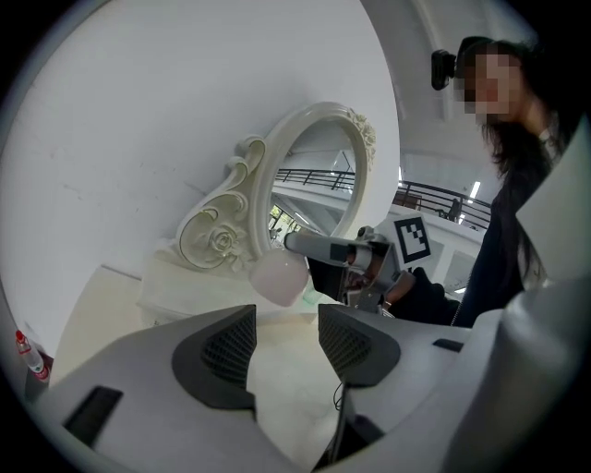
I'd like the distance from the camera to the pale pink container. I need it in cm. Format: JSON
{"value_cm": 16.3}

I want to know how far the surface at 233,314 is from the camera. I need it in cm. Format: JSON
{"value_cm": 7.6}

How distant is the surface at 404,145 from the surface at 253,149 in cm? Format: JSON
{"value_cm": 530.6}

